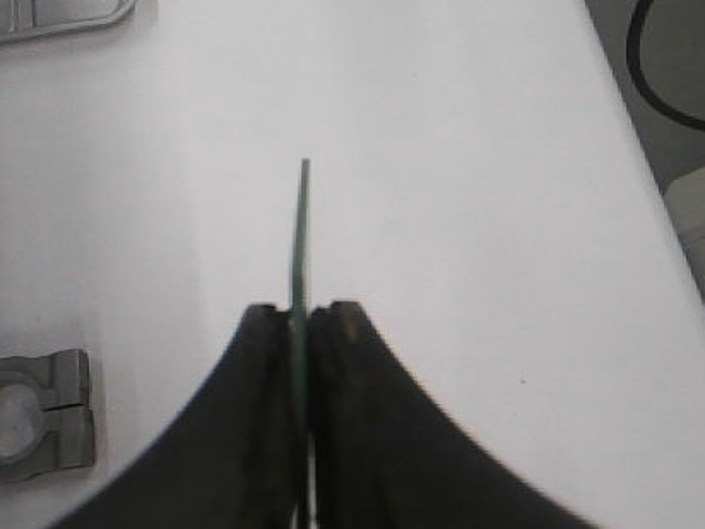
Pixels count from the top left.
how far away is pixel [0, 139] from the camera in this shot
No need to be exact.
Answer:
32 centimeters
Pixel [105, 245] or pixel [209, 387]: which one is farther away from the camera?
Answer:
Pixel [105, 245]
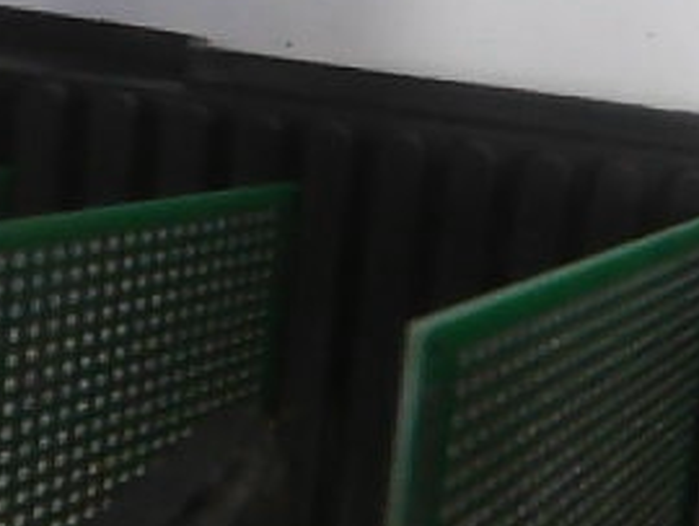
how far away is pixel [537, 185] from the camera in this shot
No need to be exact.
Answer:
16 centimeters
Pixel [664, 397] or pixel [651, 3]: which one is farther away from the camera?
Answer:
Pixel [651, 3]
